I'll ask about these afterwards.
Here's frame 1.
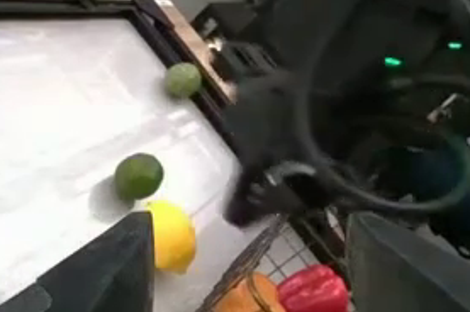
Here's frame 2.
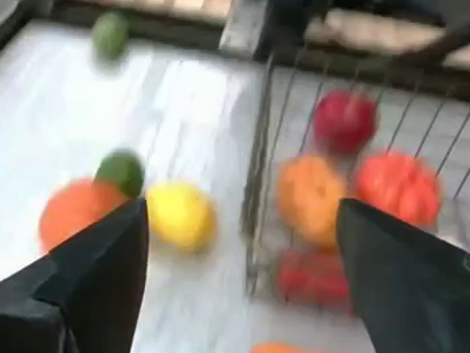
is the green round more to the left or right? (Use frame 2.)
Left
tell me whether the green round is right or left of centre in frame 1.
Left
